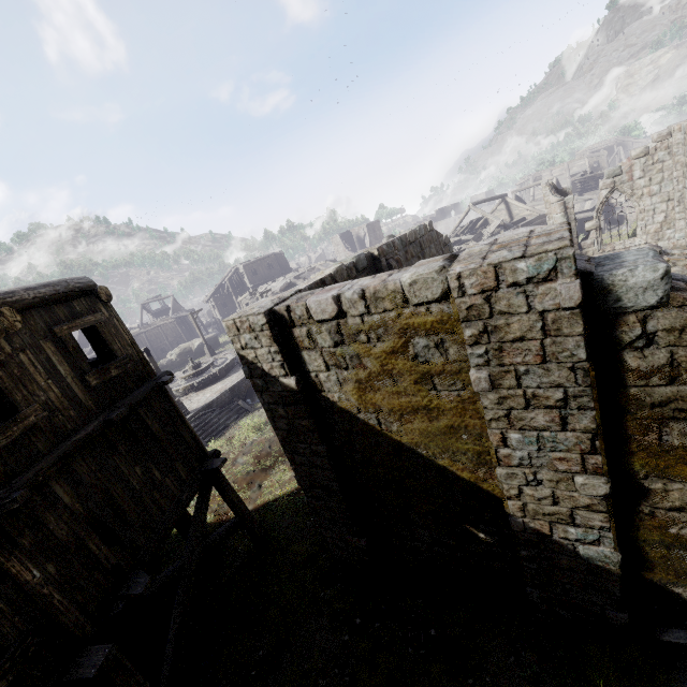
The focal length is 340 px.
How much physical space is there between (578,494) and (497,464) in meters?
1.03

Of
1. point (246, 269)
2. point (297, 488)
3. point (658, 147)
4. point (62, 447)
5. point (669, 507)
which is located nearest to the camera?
point (669, 507)

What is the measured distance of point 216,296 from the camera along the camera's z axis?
49125 mm

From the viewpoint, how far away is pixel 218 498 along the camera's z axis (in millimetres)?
14836

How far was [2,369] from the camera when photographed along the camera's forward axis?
5.94 m

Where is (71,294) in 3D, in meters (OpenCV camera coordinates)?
(-5.99, -1.08, 7.57)

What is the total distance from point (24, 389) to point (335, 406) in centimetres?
565

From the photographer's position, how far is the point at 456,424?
5.48 m

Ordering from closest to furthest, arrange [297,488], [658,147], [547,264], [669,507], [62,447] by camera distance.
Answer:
[547,264]
[669,507]
[62,447]
[297,488]
[658,147]

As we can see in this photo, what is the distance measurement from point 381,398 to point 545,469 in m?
2.60

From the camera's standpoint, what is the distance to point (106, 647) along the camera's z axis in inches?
219

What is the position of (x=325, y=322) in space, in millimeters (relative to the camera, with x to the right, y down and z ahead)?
(-307, -363, 5957)

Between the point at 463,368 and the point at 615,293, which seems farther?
the point at 463,368

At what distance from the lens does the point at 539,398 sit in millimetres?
4332

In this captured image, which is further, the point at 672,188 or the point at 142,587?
the point at 672,188

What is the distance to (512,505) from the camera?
17.3ft

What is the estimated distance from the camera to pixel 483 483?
18.8 ft

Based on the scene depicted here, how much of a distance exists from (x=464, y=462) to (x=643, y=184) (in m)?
20.0

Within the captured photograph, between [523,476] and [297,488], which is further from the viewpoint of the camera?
[297,488]

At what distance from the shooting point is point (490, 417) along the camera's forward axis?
4789 mm

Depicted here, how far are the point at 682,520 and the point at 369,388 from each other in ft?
14.8

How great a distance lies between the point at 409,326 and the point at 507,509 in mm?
3264

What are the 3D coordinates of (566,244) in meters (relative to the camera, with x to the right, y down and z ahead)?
(2.28, -1.02, 3.52)
